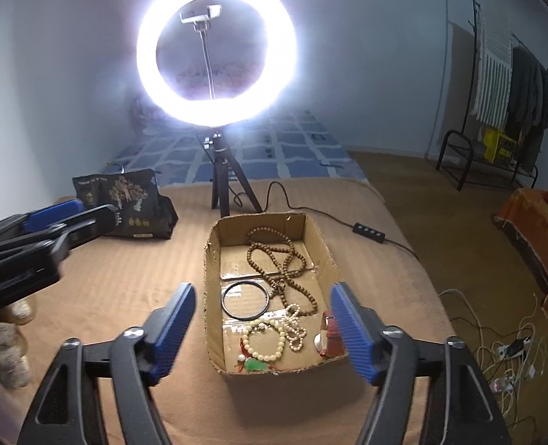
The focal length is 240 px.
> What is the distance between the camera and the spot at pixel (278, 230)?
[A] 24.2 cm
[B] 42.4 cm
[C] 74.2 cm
B
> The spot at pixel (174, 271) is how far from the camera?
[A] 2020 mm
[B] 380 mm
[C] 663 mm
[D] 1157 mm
B
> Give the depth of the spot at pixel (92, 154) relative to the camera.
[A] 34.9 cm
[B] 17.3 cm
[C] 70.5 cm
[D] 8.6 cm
C
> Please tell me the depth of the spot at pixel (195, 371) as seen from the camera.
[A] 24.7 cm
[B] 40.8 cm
A
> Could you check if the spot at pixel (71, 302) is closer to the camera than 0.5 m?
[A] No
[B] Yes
B
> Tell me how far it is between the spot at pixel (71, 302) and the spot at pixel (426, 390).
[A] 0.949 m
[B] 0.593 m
B
